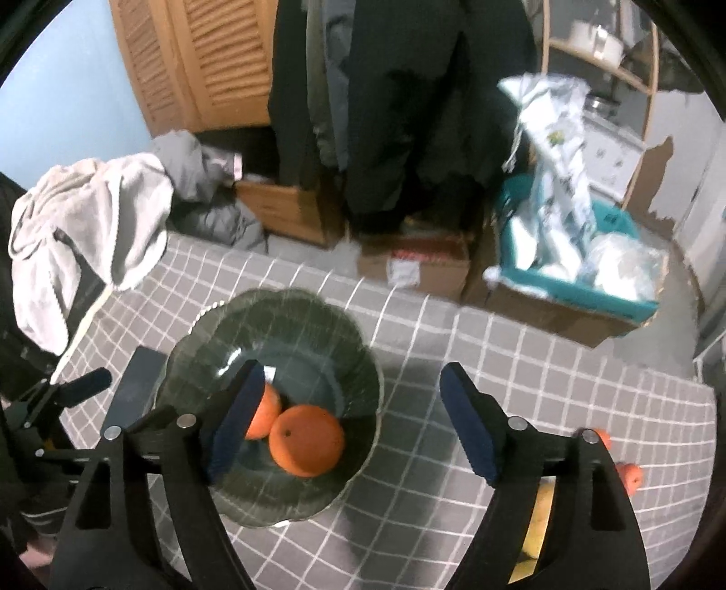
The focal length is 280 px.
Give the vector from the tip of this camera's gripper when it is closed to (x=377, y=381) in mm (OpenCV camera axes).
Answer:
(21, 37, 99)

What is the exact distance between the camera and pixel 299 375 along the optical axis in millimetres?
287

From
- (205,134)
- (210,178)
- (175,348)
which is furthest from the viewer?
(205,134)

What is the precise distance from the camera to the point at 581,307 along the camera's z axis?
34.5cm

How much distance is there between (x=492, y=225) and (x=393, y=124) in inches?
10.11

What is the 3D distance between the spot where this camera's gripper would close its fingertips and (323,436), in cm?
11.1

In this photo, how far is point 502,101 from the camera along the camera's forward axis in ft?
1.038

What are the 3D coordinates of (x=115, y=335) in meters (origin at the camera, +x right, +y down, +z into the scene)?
(-0.386, 0.068, 0.334)

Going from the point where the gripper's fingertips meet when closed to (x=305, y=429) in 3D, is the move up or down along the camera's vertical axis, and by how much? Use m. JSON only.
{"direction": "down", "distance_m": 0.073}

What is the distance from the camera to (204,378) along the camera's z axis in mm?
277

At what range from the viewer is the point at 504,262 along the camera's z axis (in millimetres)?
394

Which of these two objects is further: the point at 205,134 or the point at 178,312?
the point at 205,134

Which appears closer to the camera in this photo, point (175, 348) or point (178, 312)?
point (175, 348)

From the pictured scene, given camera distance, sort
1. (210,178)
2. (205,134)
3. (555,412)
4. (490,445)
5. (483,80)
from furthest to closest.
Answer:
1. (205,134)
2. (210,178)
3. (483,80)
4. (555,412)
5. (490,445)

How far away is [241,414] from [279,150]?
57.2 cm

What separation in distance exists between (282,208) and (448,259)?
50.4 centimetres

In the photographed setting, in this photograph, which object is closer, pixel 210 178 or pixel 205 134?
pixel 210 178

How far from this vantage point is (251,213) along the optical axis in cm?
86.3

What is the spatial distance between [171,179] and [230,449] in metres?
0.761

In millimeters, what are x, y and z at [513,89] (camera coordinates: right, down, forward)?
(216, -272, 251)

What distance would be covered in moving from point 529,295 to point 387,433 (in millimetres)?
310

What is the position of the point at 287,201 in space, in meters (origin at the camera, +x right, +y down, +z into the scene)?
(-0.184, -0.269, 0.771)

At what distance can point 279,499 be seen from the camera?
0.692ft

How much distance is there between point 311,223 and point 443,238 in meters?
0.379

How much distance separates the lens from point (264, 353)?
301mm

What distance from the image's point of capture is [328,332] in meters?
0.284

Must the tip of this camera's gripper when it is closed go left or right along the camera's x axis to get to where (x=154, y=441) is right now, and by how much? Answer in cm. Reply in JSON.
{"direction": "left", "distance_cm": 6.2}
